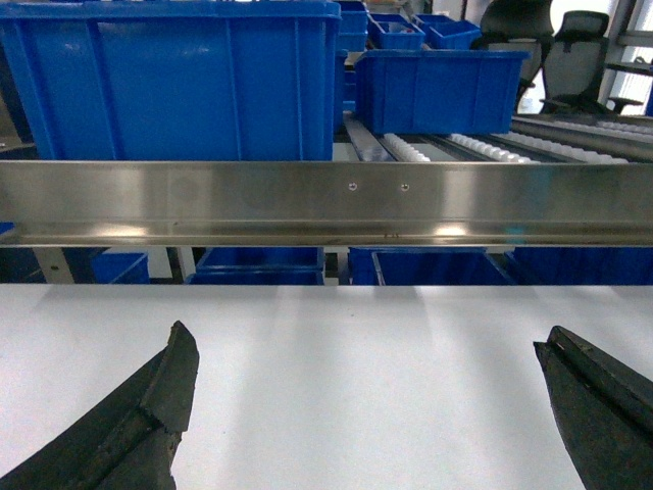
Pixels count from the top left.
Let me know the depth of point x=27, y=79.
41.7 cm.
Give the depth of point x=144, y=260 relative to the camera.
147.7 cm.
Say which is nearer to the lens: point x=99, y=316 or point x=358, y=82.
Point x=99, y=316.
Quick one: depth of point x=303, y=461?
34.5 cm.
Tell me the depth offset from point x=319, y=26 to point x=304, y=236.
9.7 cm.
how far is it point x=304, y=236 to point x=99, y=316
27.1 cm.
